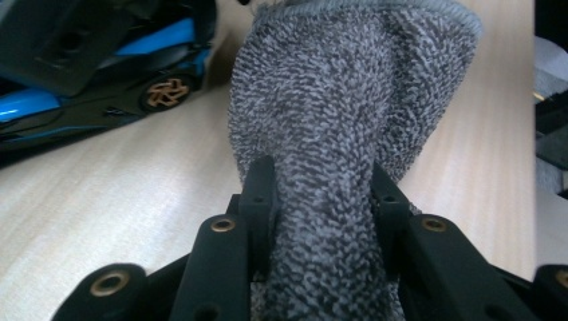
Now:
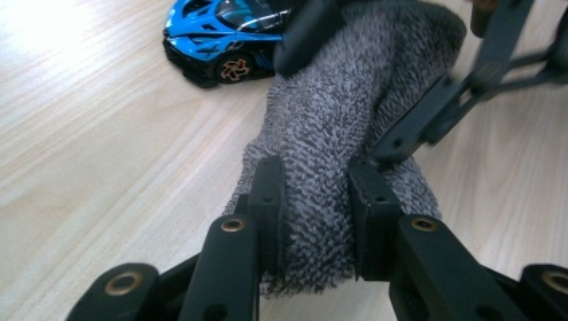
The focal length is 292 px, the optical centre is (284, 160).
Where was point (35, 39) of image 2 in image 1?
out of view
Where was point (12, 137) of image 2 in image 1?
out of view
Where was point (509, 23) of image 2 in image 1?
moved
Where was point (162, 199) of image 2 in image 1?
out of view
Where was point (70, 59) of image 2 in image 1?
out of view
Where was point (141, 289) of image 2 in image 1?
on the gripper
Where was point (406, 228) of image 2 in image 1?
on the gripper
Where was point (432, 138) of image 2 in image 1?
moved
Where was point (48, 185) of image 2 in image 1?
out of view
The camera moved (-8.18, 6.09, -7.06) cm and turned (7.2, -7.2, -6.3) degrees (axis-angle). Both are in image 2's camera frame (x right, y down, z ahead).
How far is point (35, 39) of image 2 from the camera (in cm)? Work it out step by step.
In image 1: out of view, so can't triangulate
Estimated depth ~ 16.9 cm
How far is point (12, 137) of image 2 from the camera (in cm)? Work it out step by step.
In image 1: out of view, so can't triangulate
Estimated depth ~ 13.8 cm
